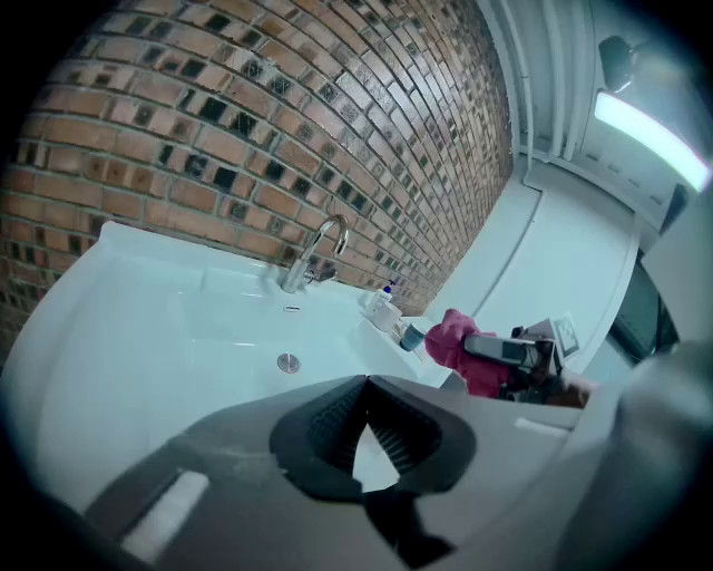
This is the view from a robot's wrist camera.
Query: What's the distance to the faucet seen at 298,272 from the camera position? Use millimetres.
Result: 461 mm
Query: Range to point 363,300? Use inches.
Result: 28.6 in
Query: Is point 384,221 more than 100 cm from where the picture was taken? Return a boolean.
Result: false
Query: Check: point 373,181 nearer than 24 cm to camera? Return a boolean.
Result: false
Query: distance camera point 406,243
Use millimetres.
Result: 760 mm
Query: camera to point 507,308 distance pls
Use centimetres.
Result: 107.1 cm
